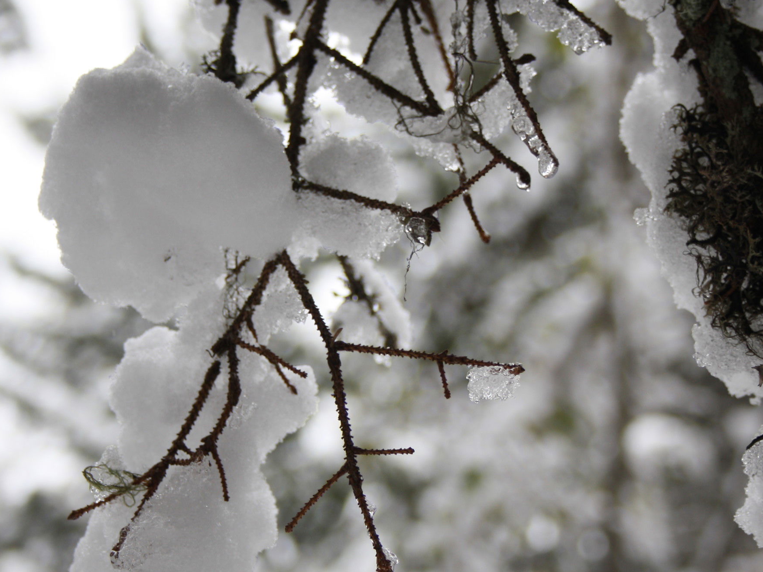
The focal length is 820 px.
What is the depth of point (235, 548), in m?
0.20
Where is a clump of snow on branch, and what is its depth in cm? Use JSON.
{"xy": [167, 264], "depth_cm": 17.7}
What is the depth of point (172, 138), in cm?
17.4
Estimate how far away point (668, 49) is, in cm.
22.8
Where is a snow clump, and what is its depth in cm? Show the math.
Location: (161, 185)
Edge pixels: (47, 216), (280, 146)
Span in pixels = √((280 - 47)² + (216 - 146)²) = 243 px
Physical span ≈ 5.2 cm
Distance from the camera = focal length · physical span / span in pixels = 820 · 5.2 / 243 = 17.5 cm
